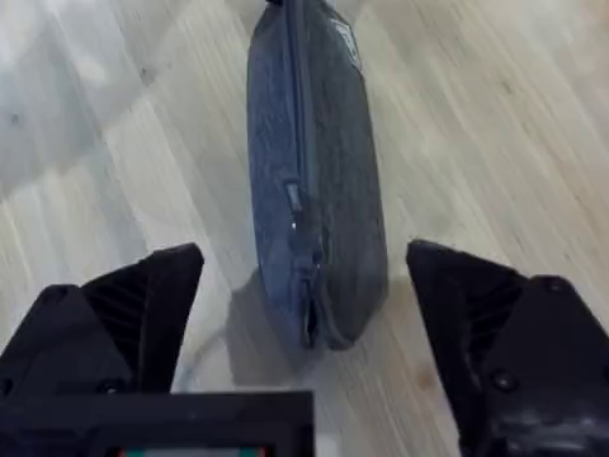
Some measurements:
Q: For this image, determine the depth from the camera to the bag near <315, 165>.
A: 239 millimeters
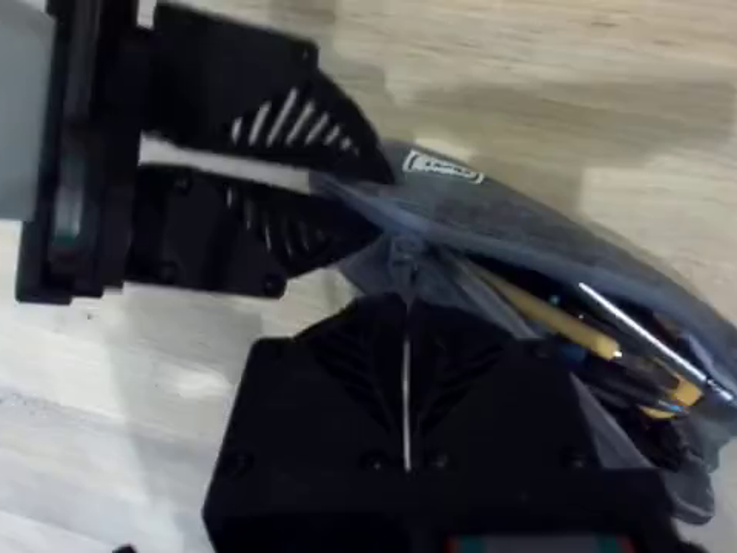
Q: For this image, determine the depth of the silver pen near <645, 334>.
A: 253 millimeters
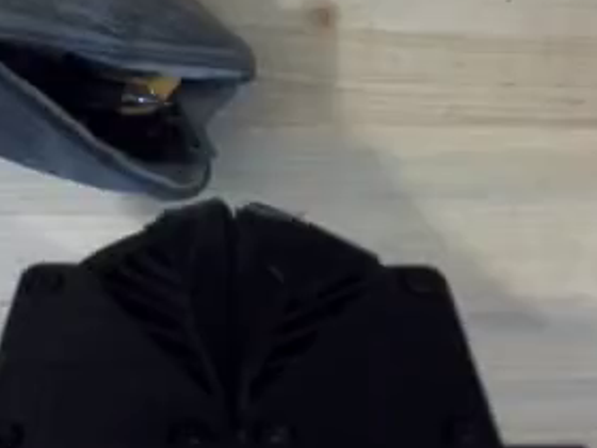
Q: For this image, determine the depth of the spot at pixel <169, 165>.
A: 310 millimeters
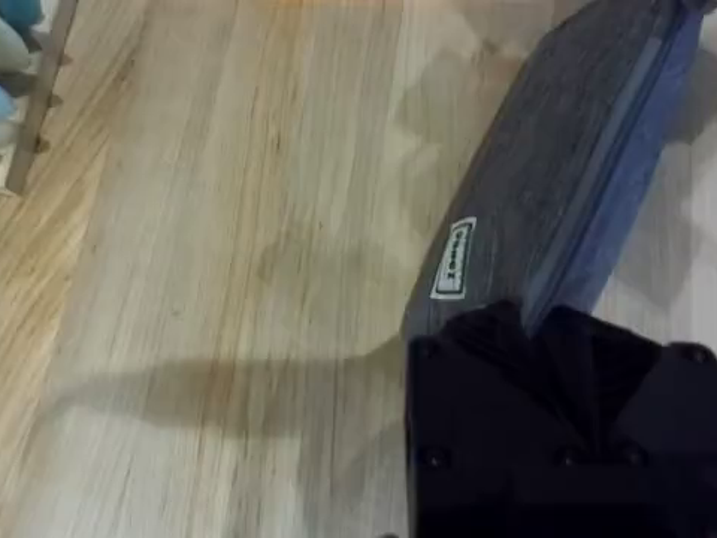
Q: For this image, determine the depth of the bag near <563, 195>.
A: 206 millimeters
